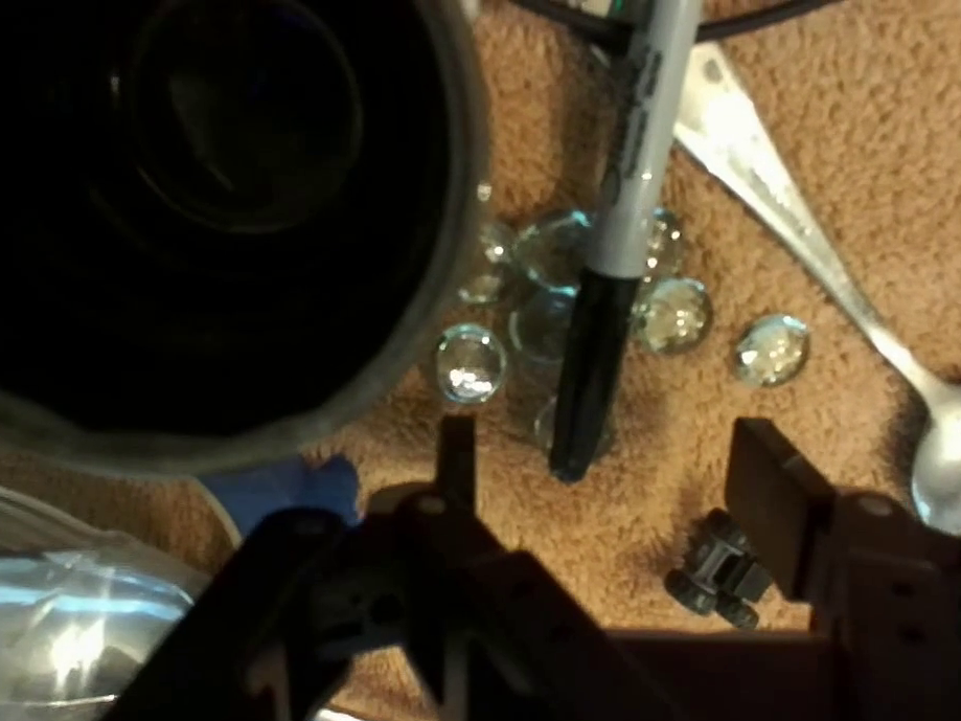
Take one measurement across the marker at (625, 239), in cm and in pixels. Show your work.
Actual size ≈ 1.1 cm
Endpoints: (592, 231), (647, 244)
Size in pixels = √((647 − 592)² + (244 − 231)²) = 57 px
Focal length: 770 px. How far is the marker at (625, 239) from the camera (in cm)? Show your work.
Depth = focal length × actual size ÷ size in pixels = 770 × 1.1 ÷ 57 = 14.9 cm
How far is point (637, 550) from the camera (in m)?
0.200
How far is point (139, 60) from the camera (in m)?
0.146
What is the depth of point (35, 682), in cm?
14.5
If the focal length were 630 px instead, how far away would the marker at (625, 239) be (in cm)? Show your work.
Depth = focal length × actual size ÷ size in pixels = 630 × 1.1 ÷ 57 = 12.2 cm
